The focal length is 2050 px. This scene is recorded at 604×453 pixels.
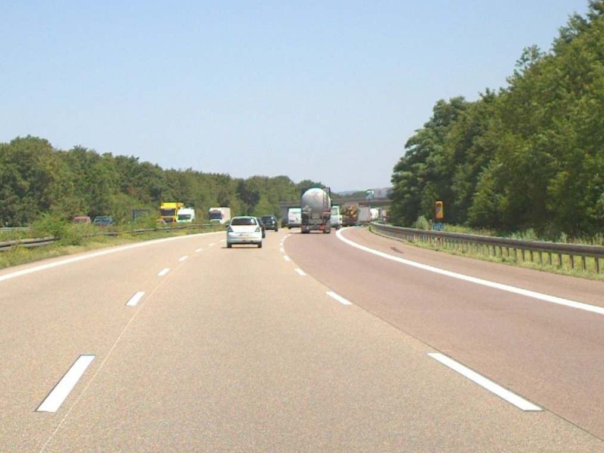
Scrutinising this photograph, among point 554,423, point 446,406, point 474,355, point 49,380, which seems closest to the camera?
point 554,423

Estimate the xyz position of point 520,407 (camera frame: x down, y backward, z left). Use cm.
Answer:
(145, -1657, -176)

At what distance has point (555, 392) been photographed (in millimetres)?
18097

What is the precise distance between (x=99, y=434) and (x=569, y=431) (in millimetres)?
3359

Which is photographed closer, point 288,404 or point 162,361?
point 288,404

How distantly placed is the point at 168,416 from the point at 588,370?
614cm

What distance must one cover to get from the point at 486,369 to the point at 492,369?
0.56ft

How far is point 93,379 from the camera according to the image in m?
19.3

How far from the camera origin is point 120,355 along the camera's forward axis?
22415 mm

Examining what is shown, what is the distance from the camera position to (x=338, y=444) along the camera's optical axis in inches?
548

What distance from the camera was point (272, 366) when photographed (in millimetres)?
21035

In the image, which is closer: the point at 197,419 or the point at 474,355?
the point at 197,419

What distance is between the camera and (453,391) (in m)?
18.1

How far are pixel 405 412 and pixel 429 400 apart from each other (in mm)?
1079

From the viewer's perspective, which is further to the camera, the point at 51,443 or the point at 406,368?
the point at 406,368

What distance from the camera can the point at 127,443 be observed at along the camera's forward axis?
13967 millimetres

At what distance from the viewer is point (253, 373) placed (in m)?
20.0

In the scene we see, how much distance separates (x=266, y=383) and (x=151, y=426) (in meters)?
3.85

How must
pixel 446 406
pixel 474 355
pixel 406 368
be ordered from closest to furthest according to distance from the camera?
pixel 446 406, pixel 406 368, pixel 474 355

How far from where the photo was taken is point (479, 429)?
1487 centimetres

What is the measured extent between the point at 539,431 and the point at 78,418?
3.49m

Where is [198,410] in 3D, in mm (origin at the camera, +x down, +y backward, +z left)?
(1447, -16132, 815)

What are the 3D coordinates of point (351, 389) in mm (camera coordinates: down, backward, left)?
(1450, -18316, -443)
